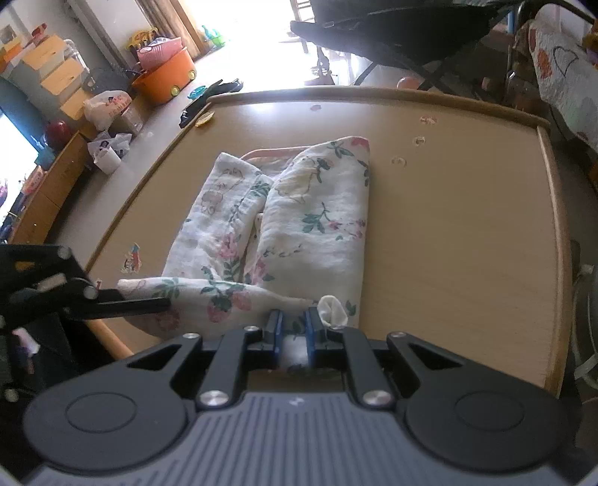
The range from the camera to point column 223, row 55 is 203.9 centimeters.
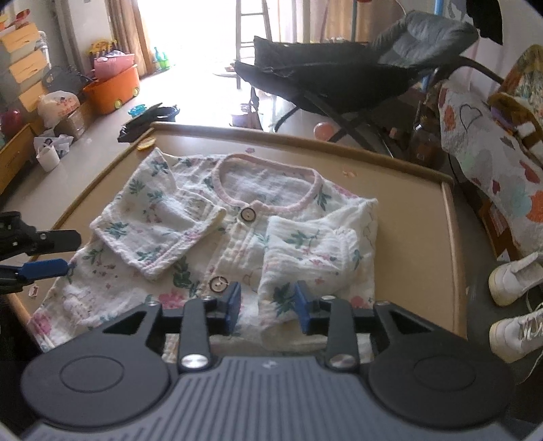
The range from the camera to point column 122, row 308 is 18.2 centimeters.
